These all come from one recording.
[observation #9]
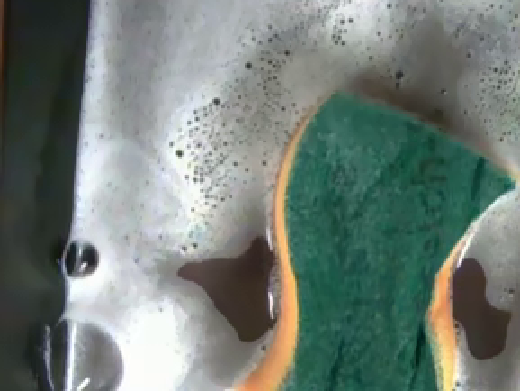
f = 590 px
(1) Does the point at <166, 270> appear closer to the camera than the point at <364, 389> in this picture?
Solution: no
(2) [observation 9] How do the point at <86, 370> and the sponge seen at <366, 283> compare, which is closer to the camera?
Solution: the sponge seen at <366, 283>
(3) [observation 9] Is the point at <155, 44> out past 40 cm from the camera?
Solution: no
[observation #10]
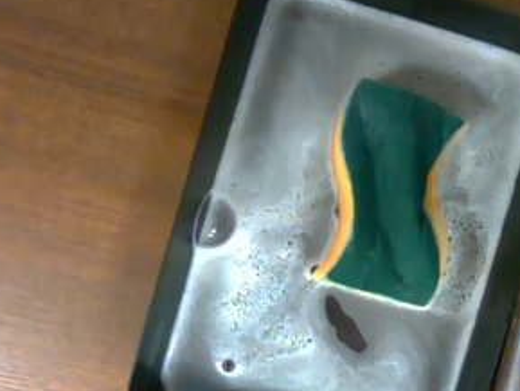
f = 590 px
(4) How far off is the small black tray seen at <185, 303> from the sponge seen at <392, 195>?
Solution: 13.6 cm
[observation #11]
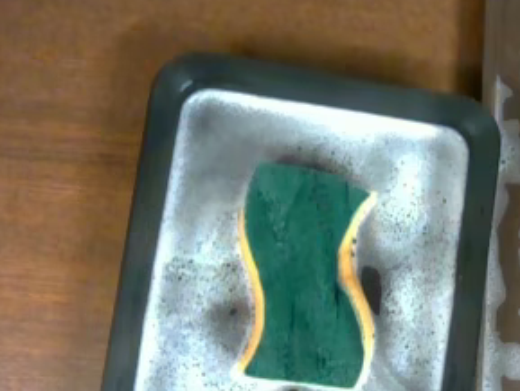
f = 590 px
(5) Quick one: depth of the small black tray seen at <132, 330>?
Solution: 33.0 cm
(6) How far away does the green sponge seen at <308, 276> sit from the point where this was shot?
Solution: 30.8 cm
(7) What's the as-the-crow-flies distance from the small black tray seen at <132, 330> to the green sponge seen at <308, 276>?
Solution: 10.1 cm
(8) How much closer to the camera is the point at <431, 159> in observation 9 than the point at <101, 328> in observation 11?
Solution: 18.2 cm
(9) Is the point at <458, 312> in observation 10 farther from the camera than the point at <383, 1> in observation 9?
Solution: yes
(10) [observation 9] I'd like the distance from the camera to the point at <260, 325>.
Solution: 20.9 cm
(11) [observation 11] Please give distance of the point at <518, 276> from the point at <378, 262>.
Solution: 8.8 cm
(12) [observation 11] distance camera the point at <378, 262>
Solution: 33.4 cm
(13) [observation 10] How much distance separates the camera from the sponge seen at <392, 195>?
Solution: 31.1 cm
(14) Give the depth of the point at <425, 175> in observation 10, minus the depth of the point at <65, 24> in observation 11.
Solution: -6.4 cm
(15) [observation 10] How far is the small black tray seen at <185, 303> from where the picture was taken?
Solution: 35.2 cm
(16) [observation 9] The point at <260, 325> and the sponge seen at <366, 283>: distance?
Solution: 5.5 cm
